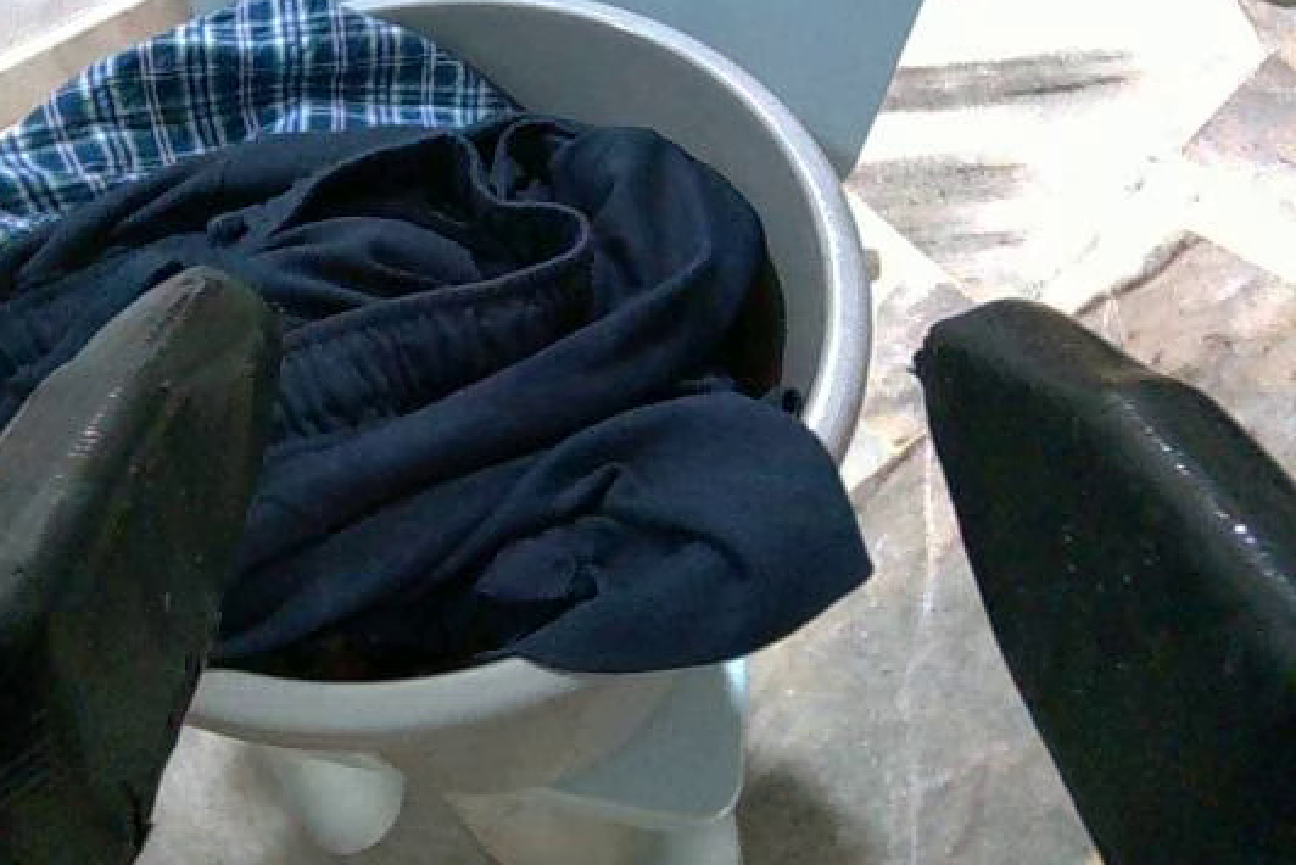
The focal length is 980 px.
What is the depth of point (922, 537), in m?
0.889
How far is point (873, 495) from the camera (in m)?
0.918
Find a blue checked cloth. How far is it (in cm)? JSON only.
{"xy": [286, 62], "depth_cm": 45.4}
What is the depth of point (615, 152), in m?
0.404
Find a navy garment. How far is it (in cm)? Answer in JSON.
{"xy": [524, 459], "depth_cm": 31.9}
